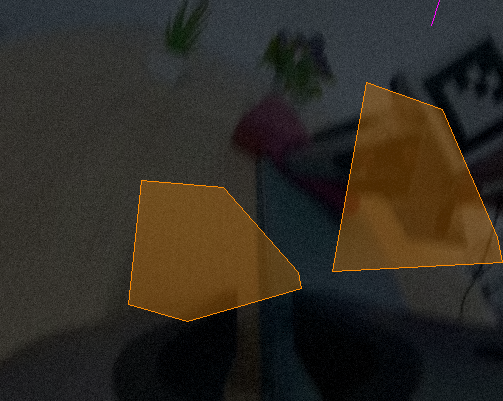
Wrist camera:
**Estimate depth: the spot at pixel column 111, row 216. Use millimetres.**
118 mm

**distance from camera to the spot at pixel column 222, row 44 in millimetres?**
702 mm

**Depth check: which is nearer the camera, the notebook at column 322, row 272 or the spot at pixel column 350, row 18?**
the notebook at column 322, row 272

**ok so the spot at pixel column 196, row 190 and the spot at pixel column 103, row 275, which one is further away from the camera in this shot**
the spot at pixel column 196, row 190

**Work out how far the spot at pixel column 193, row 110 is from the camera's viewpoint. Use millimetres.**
259 mm

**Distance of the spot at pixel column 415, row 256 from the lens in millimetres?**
281 mm

